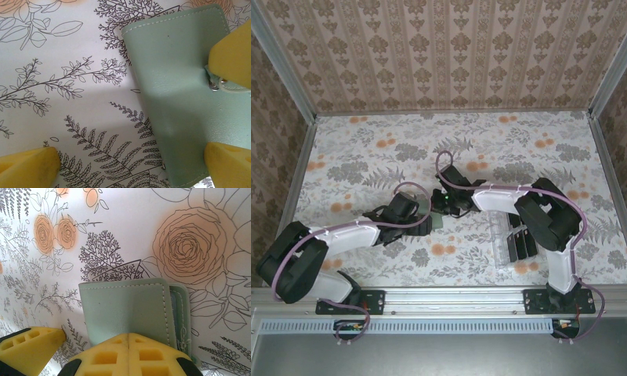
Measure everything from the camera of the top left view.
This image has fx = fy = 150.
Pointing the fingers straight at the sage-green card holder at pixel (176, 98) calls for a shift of 29 mm right and 29 mm up.
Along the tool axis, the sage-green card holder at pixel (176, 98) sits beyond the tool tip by 14 mm.
